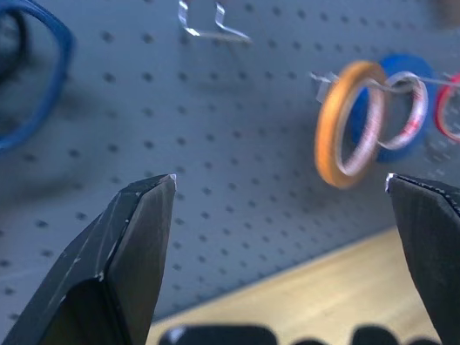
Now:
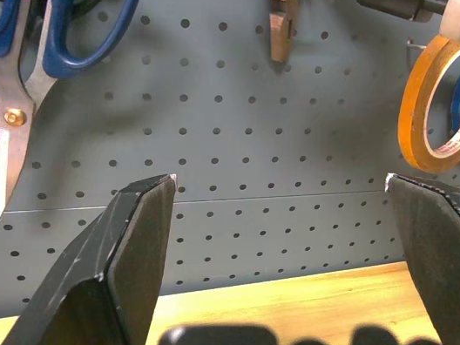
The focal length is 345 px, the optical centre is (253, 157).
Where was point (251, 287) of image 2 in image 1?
[195, 312]
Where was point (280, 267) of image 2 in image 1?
[219, 287]
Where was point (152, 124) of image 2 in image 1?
[82, 177]
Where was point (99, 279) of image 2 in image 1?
on the gripper
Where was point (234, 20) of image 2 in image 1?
[159, 69]
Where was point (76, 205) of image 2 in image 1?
[0, 274]
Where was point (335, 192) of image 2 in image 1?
[263, 210]
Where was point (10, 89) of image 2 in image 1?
out of view
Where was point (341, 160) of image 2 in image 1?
[266, 181]
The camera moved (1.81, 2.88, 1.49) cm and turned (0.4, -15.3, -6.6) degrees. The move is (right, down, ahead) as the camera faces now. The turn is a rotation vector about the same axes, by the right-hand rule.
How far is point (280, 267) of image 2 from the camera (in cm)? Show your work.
In image 1: (219, 287)
Lens distortion: small
Corrected for the turn = (219, 287) rotated by (-0.4, 15.3, 6.6) degrees = (297, 291)
Disparity in y = 291 − 267 = 24 px
Pixels from centre = 291 − 157 = 134 px
Depth = (focal length × move down − pixels from centre × move ahead) ÷ disparity = (345 × 2.88 − 134 × 1.49) ÷ 24 = (993.6 − 199.66) ÷ 24 = 793.94 ÷ 24 = 33.1 cm
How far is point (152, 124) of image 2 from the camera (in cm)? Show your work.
In image 1: (82, 177)
Lens distortion: small
Corrected for the turn = (82, 177) rotated by (-0.4, 15.3, 6.6) degrees = (184, 165)
Disparity in y = 165 − 124 = 41 px
Pixels from centre = 165 − 157 = 8 px
Depth = (focal length × move down − pixels from centre × move ahead) ÷ disparity = (345 × 2.88 − 8 × 1.49) ÷ 41 = (993.6 − 11.92) ÷ 41 = 981.68 ÷ 41 = 23.9 cm
